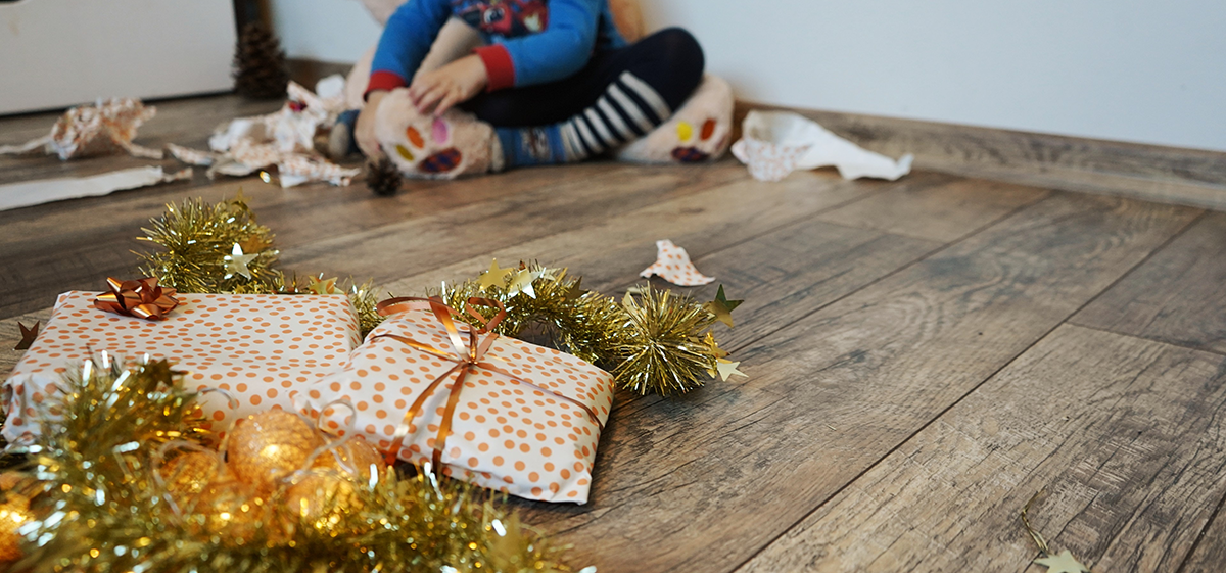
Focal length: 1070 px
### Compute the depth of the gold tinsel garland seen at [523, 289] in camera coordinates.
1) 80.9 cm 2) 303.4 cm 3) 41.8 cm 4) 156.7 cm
1

